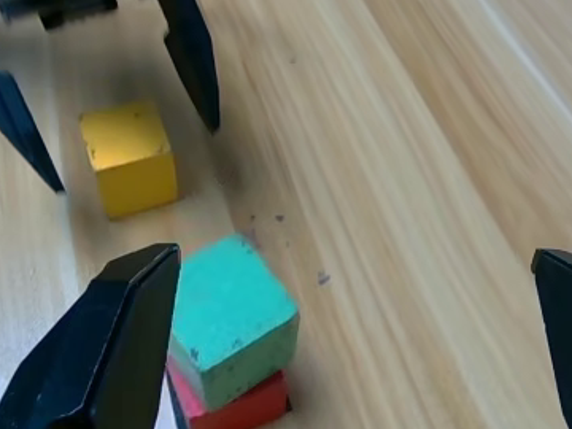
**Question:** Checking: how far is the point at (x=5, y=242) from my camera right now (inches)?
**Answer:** about 12.7 inches

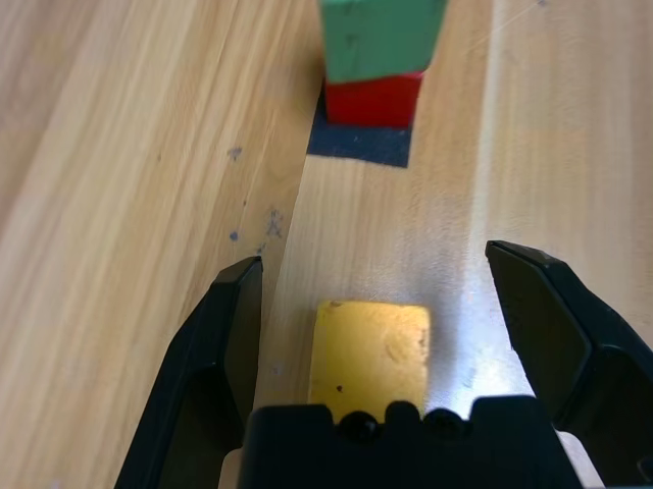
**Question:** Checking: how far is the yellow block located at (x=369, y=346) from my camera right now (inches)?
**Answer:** about 5.4 inches

